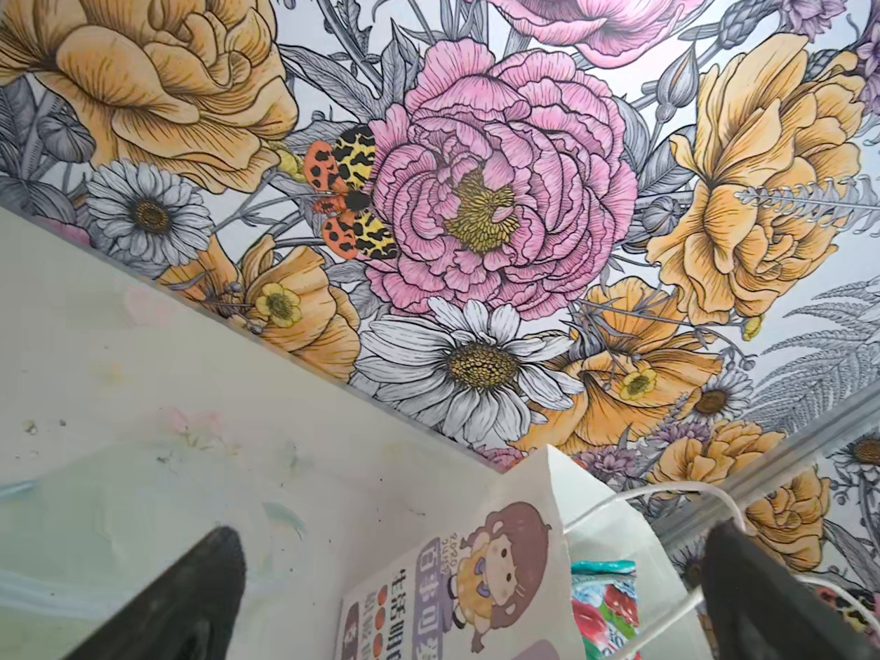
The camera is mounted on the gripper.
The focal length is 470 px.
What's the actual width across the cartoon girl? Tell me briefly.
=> Close to 8.9 cm.
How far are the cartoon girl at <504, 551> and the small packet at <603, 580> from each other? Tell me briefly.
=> Estimated: 7.8 cm.
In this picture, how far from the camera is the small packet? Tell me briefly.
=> Somewhere near 34.0 cm.
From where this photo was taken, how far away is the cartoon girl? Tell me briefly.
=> Estimated at 32.6 cm.
